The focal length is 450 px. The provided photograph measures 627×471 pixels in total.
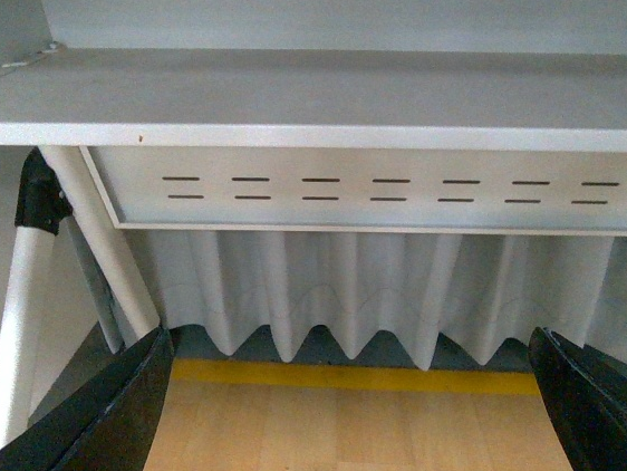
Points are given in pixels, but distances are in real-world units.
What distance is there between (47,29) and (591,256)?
75.9 centimetres

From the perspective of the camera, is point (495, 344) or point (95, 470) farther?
point (495, 344)

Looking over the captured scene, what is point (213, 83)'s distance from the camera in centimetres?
41.7

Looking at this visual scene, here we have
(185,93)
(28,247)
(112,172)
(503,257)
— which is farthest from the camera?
(503,257)

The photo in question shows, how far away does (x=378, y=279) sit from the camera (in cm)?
73.4

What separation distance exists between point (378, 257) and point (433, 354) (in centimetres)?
22.3

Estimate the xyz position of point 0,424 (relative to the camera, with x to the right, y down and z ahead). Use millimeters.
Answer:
(-314, 190, 434)

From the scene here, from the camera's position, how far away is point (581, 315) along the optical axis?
67.8cm

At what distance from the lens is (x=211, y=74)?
439 millimetres

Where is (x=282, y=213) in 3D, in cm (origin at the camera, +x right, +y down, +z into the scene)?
(-4.1, -2.9, 59.5)

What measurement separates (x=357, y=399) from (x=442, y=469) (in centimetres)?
16.6

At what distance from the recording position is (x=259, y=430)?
704 millimetres

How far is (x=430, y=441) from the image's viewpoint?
2.277ft

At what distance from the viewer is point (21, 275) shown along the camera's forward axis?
0.467m

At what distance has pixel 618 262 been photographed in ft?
2.283

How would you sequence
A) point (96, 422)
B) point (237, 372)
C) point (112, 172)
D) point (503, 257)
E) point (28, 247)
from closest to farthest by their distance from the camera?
point (96, 422), point (28, 247), point (112, 172), point (503, 257), point (237, 372)

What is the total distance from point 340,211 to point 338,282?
6.44 inches

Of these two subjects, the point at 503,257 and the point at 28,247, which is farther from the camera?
the point at 503,257

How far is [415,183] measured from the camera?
570 millimetres

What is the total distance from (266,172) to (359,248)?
0.210 metres

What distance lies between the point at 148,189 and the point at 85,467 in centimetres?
54.9

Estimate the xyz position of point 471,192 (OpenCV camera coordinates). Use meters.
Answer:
(0.202, -0.055, 0.575)

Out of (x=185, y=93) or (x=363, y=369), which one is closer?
(x=185, y=93)
